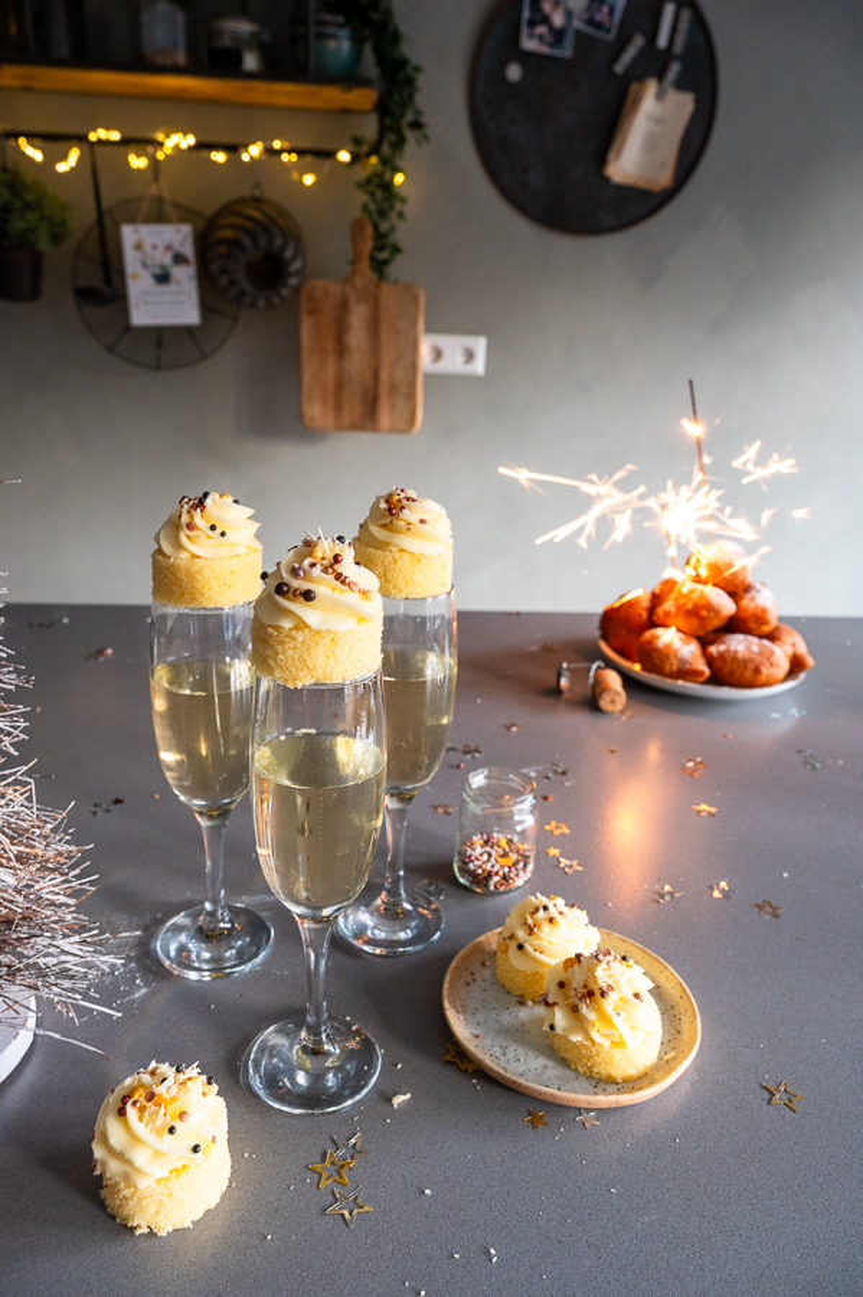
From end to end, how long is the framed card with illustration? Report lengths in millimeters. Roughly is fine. 141 mm.
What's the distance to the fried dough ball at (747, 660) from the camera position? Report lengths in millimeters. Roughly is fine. 982 mm.
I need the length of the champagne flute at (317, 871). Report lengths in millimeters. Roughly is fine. 188 mm.
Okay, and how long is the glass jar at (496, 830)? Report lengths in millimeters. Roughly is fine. 73 mm.
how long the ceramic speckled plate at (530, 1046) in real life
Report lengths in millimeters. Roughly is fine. 123 mm.
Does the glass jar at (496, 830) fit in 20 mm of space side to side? Nope.
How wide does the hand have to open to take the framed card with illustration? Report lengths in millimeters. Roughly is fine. 100 mm.
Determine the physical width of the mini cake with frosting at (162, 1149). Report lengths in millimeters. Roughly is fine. 56 mm.
